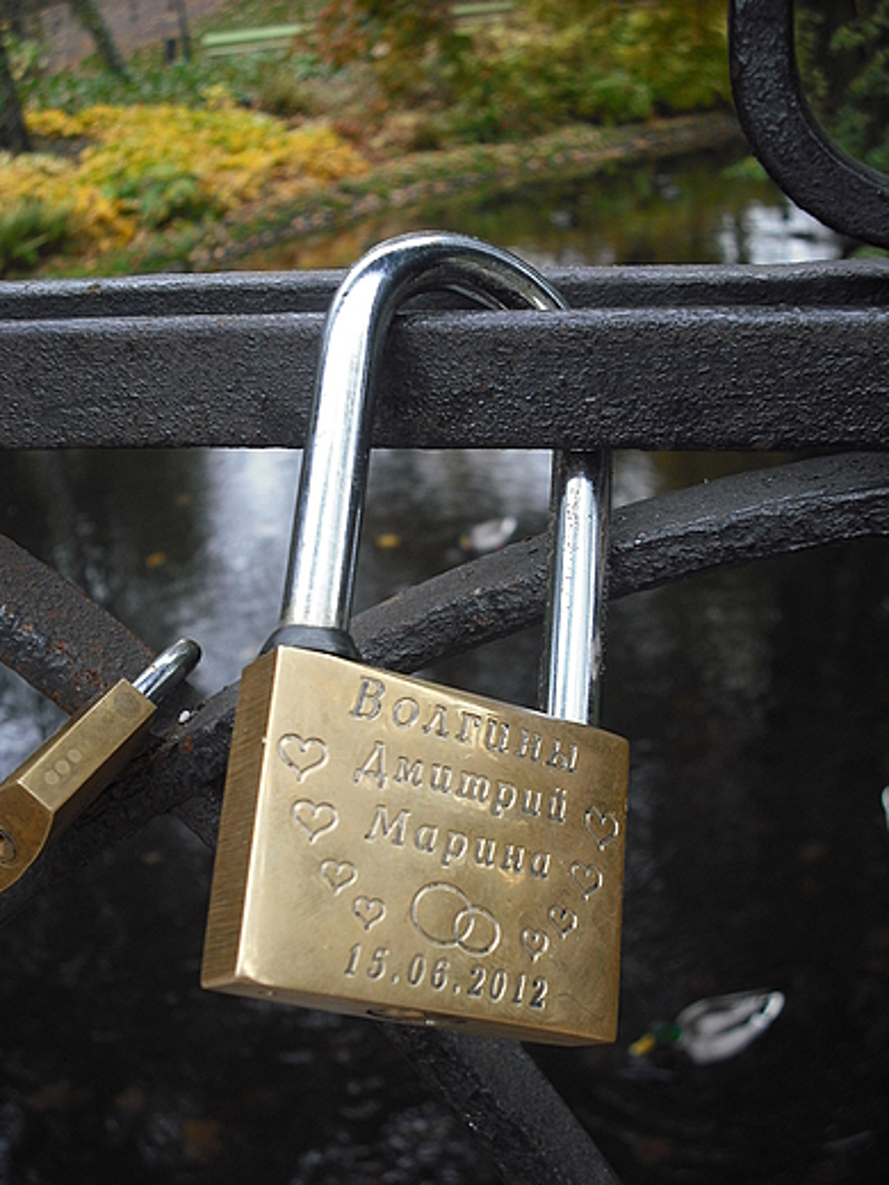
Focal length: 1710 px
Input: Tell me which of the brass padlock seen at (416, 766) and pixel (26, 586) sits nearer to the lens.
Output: brass padlock seen at (416, 766)
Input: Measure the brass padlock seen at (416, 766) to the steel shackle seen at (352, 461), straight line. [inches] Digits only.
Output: 2.0
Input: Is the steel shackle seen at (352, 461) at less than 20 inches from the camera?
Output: Yes.
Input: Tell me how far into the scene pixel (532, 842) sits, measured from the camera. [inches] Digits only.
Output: 10.2
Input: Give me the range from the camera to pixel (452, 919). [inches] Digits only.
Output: 9.8
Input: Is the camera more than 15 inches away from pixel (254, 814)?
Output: No.
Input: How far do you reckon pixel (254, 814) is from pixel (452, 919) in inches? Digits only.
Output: 1.3
